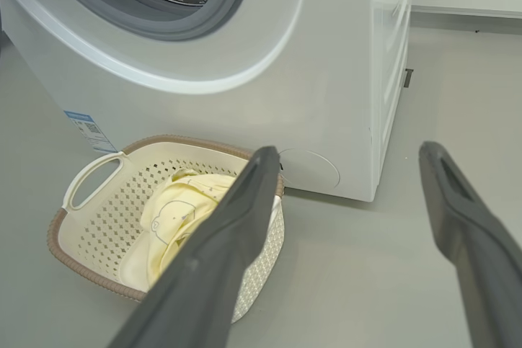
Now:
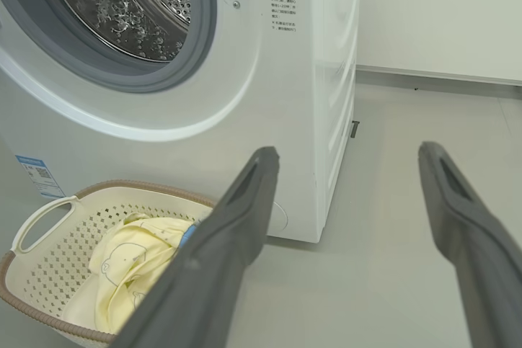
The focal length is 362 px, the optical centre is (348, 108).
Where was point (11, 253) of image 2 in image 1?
[62, 211]
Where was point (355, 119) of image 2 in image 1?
[409, 67]
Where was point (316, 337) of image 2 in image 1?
[376, 301]
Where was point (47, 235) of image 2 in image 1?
[98, 191]
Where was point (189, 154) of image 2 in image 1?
[234, 107]
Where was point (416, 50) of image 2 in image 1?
out of view
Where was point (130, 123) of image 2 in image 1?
[171, 74]
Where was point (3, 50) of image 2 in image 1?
out of view
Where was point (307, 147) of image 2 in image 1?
[364, 99]
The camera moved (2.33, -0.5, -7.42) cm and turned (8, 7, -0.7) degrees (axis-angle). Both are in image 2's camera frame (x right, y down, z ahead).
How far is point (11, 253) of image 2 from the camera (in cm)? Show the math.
Same point in image 1: (62, 211)
Lens distortion: too large to triangulate
Estimated depth ≈ 46.9 cm
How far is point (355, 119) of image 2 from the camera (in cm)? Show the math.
Same point in image 1: (409, 67)
Lens distortion: small
With the camera's turn undone = (409, 67) rotated by (-8, -7, 0.7) degrees = (364, 118)
Parallax in x = 364 − 355 = 9 px, too small to triangulate
Estimated depth ≈ 102.0 cm
